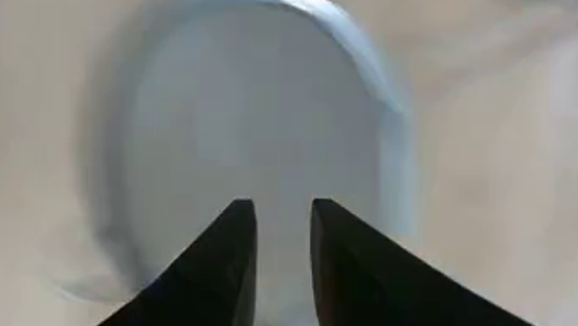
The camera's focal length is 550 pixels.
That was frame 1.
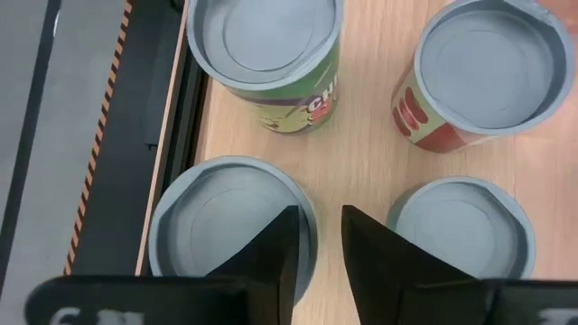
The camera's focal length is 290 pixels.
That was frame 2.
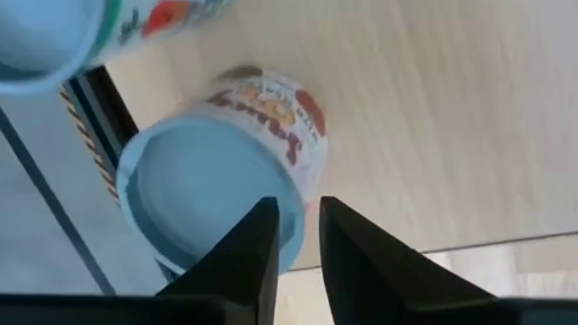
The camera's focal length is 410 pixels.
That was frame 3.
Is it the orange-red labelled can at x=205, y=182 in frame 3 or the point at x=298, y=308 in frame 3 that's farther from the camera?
point at x=298, y=308 in frame 3
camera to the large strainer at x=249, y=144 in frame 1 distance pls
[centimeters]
30.5
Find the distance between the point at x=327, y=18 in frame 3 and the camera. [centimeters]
14.9
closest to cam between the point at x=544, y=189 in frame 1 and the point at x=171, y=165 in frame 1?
point at x=171, y=165 in frame 1
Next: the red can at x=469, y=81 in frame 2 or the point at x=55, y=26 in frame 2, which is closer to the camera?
red can at x=469, y=81 in frame 2
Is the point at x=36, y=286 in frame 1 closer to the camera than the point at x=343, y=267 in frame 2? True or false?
false
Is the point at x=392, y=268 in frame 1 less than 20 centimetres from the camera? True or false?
true
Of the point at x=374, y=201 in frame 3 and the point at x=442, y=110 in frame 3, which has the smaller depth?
point at x=442, y=110 in frame 3
